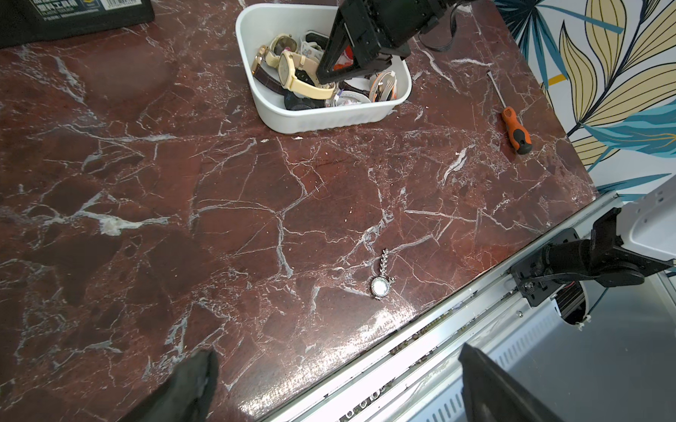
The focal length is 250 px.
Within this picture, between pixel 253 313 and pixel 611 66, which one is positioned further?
pixel 611 66

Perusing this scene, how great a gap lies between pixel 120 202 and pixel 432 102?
0.518 metres

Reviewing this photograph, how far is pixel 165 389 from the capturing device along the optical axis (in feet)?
0.233

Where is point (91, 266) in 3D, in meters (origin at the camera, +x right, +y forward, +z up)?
(-0.264, 0.270, -0.055)

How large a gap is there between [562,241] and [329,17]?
1.864ft

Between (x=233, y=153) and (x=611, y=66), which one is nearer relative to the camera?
(x=233, y=153)

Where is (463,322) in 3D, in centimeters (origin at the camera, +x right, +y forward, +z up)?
(19.4, 38.8, -16.1)

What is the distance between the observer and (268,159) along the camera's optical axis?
0.363m

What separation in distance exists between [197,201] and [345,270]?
0.690 feet

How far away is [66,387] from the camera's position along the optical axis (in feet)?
0.785

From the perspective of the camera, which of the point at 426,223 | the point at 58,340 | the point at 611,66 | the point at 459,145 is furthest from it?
the point at 611,66

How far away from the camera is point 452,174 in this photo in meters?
0.463

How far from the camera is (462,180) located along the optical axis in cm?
46.8

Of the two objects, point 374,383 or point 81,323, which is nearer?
point 81,323

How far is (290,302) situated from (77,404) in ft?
0.707

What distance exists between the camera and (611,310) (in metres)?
0.485

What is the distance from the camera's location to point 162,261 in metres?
0.290

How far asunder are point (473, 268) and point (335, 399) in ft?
0.943

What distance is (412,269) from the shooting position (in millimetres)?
387

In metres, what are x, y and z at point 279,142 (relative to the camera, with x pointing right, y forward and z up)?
(-0.086, 0.375, 0.094)

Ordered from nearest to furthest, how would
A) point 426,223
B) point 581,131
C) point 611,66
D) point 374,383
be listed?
point 374,383
point 426,223
point 611,66
point 581,131

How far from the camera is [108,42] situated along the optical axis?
1.110 ft

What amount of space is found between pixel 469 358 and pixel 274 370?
0.272 meters
